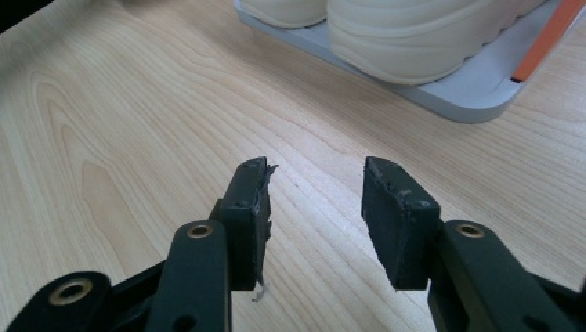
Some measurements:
<question>Can you tell how far the spot at <400, 306> is from the camera?
A: 19.3 centimeters
B: 9.2 centimeters
C: 27.9 centimeters
D: 13.3 centimeters</question>
<answer>D</answer>
<question>Estimate how far from the lens the spot at <437, 177> is.
A: 15.9 centimeters
B: 7.1 centimeters
C: 4.7 centimeters
D: 10.6 centimeters</question>
<answer>A</answer>
<question>I want to know how far the spot at <32, 209> is from the camera.
A: 21.5 centimeters
B: 12.5 centimeters</question>
<answer>A</answer>
<question>Depth comparison between the spot at <395, 80> and the spot at <152, 105>: which is farther?
A: the spot at <395, 80>
B: the spot at <152, 105></question>
<answer>B</answer>
<question>How far would I have to move to get from the spot at <152, 105> to the spot at <400, 306> in a straight line?
A: 6.4 centimeters
B: 22.6 centimeters
C: 42.4 centimeters
D: 12.0 centimeters</question>
<answer>B</answer>
<question>I want the one farther from the camera, the spot at <25, 82> or the spot at <448, 300>.
A: the spot at <448, 300>
B: the spot at <25, 82></question>
<answer>B</answer>
<question>If you measured straight from the spot at <437, 177> to the spot at <25, 82> with a ruler, what would you get?
A: 21.9 centimeters
B: 39.6 centimeters</question>
<answer>B</answer>
